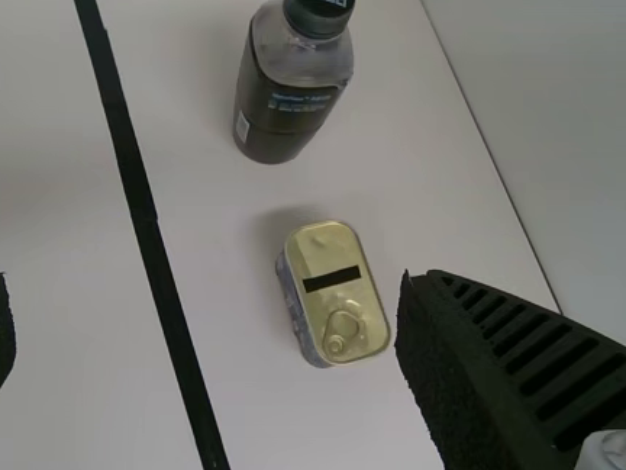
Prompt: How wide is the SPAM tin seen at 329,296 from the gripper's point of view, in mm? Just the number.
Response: 62

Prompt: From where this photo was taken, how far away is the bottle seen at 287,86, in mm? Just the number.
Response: 360

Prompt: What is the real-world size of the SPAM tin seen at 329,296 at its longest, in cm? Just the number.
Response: 9.9

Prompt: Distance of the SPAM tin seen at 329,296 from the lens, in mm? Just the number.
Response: 397

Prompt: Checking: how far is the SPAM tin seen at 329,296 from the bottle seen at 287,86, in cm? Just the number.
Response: 14.4

